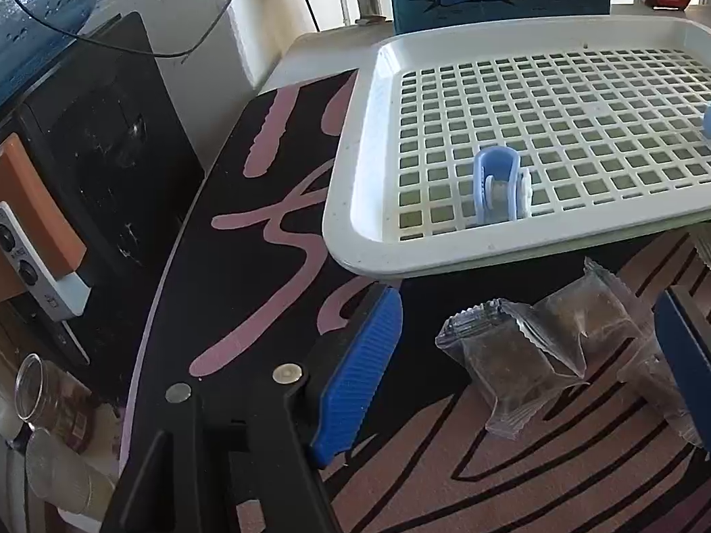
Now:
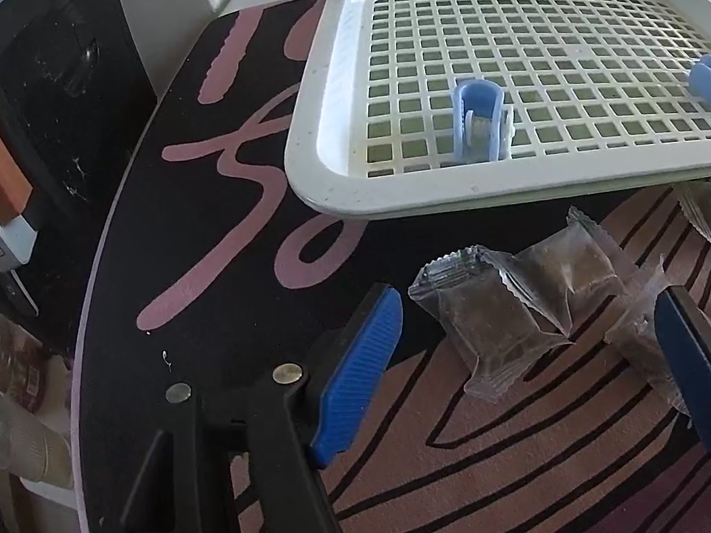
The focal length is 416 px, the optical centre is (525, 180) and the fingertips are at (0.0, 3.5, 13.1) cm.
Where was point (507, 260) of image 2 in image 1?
[526, 310]
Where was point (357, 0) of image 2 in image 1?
[386, 75]
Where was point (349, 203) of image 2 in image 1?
[379, 265]
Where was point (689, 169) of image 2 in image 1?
[704, 211]
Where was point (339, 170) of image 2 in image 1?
[373, 236]
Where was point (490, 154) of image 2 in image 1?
[509, 214]
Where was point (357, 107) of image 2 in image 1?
[389, 178]
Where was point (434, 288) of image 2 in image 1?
[459, 338]
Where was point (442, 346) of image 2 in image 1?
[468, 391]
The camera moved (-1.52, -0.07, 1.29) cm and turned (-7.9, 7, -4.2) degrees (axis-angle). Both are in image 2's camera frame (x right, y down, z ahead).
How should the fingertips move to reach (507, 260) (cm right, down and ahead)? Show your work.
In image 1: (526, 310)
Lens distortion: small
Without the rotation = (526, 310) rotated by (7.9, -7, 4.2) degrees = (468, 248)
Disparity in x = 468 - 507 = -39 px
Pixels from centre = 468 - 525 = -57 px
Depth = (focal length · move right - pixels from centre · move ahead) / disparity = (416 · (-1.52) - (-57) · 1.29) / (-39) = (-632.32 - (-73.53)) / (-39) = -558.79 / (-39) = 14.3 cm
Right of the camera = (x - centre x) · depth / focal length = (507 - 525) · 14.3 / 416 = -0.6 cm
Down from the camera = (y - centre y) · depth / focal length = (260 - 180) · 14.3 / 416 = 2.8 cm
Offset = (right, down, depth) - fingertips = (-0.6, 2.8, 14.3) - (0.0, 3.5, 13.1) = (-0.6, -0.7, 1.2) cm
Between the fingers? maybe
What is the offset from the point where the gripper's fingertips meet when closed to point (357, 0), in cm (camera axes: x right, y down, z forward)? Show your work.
In image 1: (386, 75)
Lens distortion: too large to triangulate
Estimated depth ≈ 25.9 cm
Right of the camera ≈ -12.0 cm
Down from the camera ≈ -12.9 cm
Offset = (right, down, depth) - fingertips = (-12.0, -12.9, 25.9) - (0.0, 3.5, 13.1) = (-12.0, -16.4, 12.8) cm
Between the fingers? no
